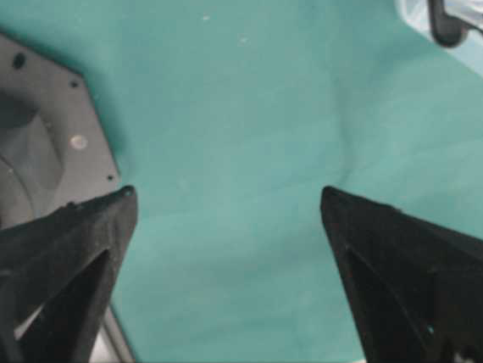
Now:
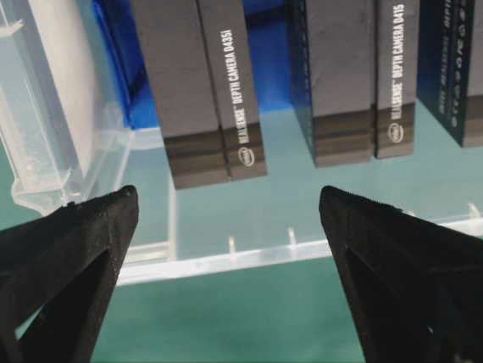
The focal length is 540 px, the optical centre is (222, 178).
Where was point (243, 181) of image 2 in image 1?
out of view
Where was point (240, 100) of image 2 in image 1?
out of view
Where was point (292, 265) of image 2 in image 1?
out of view
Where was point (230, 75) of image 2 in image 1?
out of view
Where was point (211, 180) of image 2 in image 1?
out of view
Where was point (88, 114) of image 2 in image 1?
out of view
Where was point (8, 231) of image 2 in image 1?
on the gripper
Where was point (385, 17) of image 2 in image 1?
out of view
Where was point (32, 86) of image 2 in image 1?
out of view
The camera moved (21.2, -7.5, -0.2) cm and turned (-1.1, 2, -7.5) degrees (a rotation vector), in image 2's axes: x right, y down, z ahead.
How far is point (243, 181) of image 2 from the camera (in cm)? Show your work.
In image 1: out of view, so can't triangulate
Depth ≈ 31.5 cm
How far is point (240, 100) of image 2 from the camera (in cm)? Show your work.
In image 1: out of view, so can't triangulate
Depth ≈ 27.8 cm
